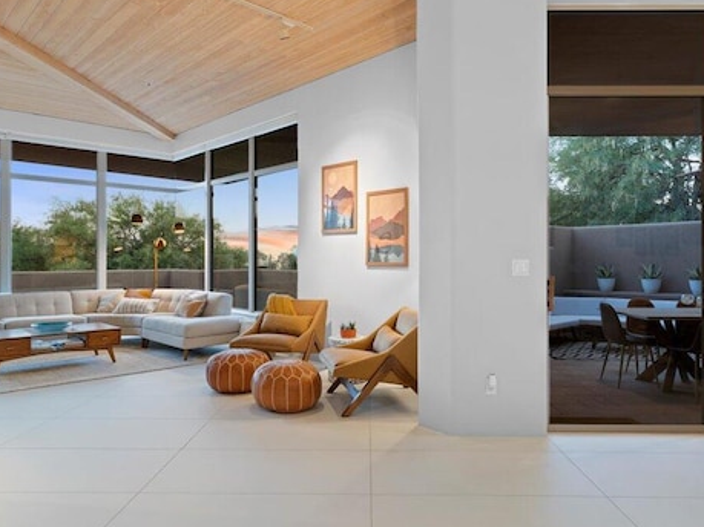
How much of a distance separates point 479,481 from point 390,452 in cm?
69

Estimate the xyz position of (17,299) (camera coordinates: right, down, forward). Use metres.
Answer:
(-5.13, 0.55, 7.84)

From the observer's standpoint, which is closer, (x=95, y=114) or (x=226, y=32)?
(x=226, y=32)

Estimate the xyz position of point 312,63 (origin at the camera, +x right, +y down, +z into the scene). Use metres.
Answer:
(-0.48, -2.44, 6.04)

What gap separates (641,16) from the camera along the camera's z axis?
3781 millimetres

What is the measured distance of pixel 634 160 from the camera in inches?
152

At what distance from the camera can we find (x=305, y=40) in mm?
5431

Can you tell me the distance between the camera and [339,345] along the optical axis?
539cm

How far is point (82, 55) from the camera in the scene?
614 centimetres

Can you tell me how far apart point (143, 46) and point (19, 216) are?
457 centimetres

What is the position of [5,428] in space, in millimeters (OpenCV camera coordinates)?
(-2710, 1286, 4035)

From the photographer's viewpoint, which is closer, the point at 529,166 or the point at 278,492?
the point at 278,492

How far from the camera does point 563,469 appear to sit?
319 centimetres

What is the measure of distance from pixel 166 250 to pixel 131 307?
1917 millimetres

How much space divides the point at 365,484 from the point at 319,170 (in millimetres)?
4438

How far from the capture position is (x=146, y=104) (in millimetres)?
7925

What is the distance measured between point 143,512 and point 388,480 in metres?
1.35

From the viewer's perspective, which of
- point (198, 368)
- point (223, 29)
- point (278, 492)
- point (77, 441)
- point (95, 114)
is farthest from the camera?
point (95, 114)

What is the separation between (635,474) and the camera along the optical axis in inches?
122

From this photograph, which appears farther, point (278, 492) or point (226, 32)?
point (226, 32)

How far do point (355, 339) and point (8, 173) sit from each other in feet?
21.9

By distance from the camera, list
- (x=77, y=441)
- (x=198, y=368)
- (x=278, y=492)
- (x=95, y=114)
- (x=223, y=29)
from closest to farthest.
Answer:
(x=278, y=492) < (x=77, y=441) < (x=223, y=29) < (x=198, y=368) < (x=95, y=114)

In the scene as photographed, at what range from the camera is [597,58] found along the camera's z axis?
150 inches
